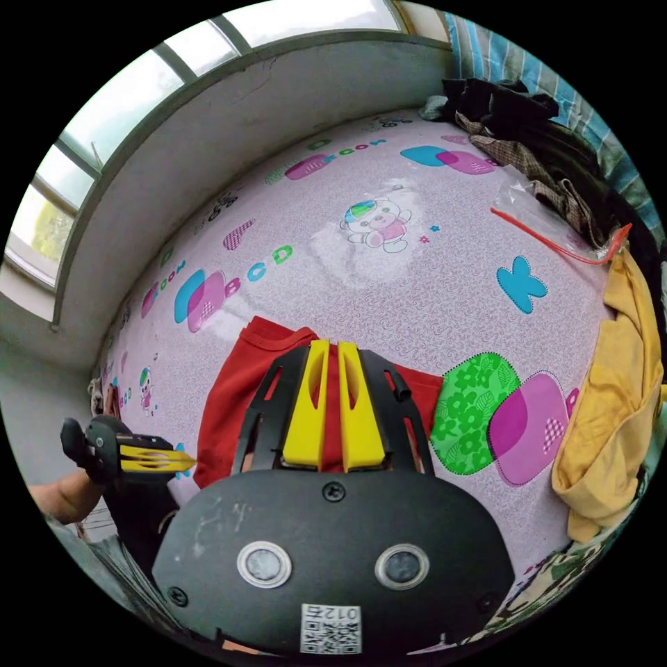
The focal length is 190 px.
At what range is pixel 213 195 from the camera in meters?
0.531

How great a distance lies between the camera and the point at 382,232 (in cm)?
26.1

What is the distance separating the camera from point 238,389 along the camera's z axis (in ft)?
0.732

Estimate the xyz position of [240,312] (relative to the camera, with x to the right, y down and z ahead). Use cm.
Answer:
(-15.7, -4.5, 30.0)

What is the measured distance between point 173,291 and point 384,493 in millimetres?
613

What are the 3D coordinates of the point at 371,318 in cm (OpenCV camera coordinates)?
(4.4, -2.5, 23.1)

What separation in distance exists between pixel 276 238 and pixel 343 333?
23.4cm

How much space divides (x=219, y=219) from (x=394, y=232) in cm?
49.8

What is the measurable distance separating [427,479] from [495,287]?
10.00 inches

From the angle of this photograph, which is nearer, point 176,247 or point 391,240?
point 391,240

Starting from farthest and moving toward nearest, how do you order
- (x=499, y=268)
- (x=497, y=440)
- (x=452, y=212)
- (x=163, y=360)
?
(x=163, y=360) > (x=452, y=212) > (x=499, y=268) > (x=497, y=440)

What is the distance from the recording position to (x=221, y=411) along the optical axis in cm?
21.9

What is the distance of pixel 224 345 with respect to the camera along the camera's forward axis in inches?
11.51

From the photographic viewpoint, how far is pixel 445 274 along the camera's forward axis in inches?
8.53

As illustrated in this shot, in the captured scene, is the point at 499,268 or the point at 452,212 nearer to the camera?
the point at 499,268

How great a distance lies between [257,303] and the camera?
0.293 metres

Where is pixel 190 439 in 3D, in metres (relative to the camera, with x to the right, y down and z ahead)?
(-0.266, 0.184, 0.270)

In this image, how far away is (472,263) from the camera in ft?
0.684

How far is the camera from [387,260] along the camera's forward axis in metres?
0.246

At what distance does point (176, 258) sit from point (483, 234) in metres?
0.782

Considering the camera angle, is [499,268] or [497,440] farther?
[499,268]

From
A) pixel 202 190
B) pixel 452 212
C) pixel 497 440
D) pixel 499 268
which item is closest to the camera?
pixel 497 440

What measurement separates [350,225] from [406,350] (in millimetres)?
217
